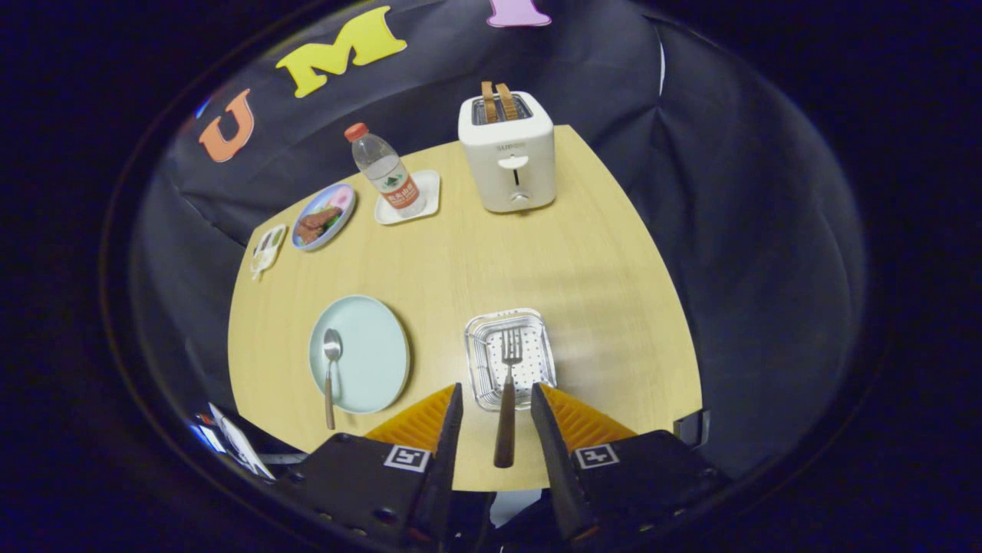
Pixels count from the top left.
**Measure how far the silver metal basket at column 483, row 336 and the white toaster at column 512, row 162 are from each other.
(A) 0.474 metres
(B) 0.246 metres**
B

